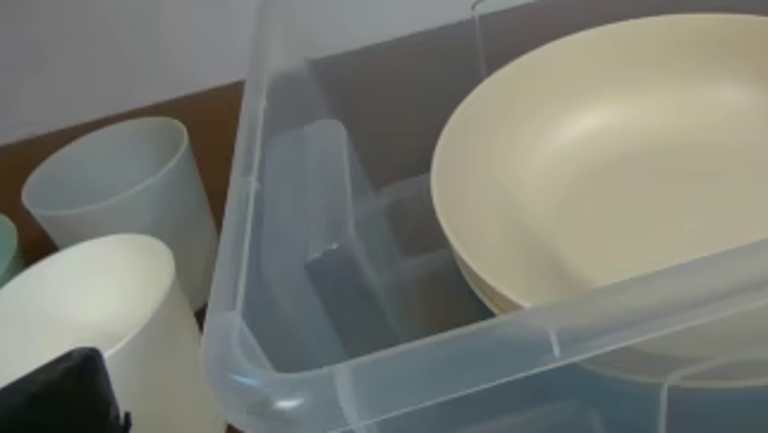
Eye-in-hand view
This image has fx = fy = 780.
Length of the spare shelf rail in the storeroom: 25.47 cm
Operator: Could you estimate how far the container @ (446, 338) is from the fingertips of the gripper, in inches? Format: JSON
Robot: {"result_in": 2.8}
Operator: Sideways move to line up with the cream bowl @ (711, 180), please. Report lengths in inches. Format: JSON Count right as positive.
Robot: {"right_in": 3.8}
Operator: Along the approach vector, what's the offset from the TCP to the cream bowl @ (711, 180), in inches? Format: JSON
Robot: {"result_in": 9.2}
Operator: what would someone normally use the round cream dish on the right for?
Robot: It's normally used for serving or eating food.
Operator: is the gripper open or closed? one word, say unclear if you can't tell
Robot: Unclear
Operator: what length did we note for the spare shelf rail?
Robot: The spare shelf rail is 25.47 cm long.
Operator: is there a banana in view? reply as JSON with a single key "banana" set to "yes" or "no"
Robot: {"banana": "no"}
